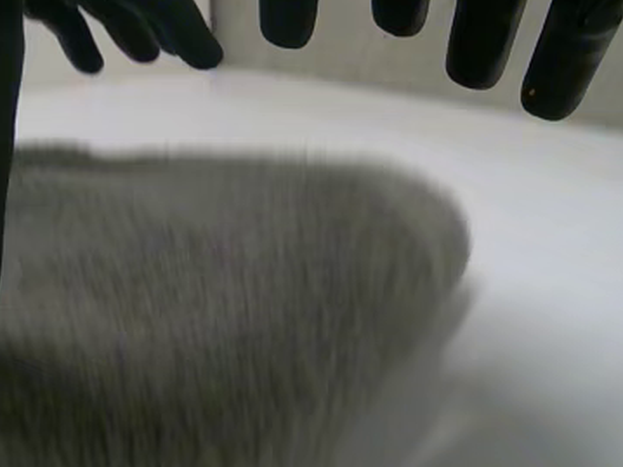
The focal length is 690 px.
Q: What's the camera's distance to the surface at (365, 59)?
A: about 0.77 m
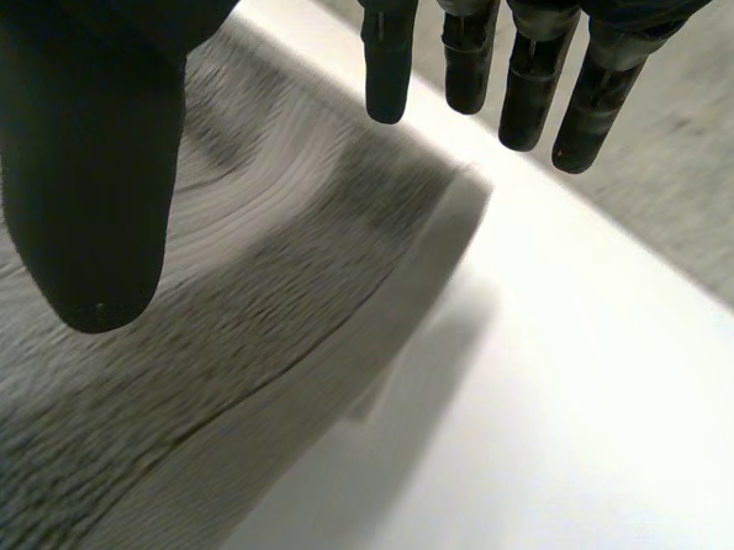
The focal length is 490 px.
Q: What's the camera's distance to the surface at (595, 424)?
A: about 0.36 m
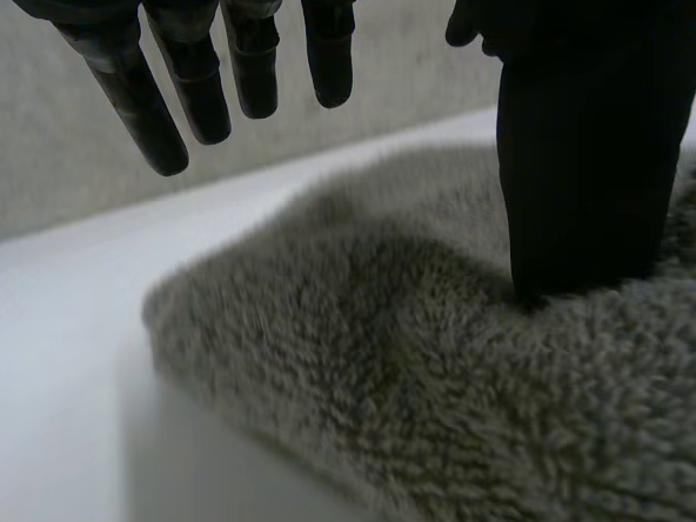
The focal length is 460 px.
Q: What's the camera's distance to the surface at (162, 207)?
A: about 0.57 m
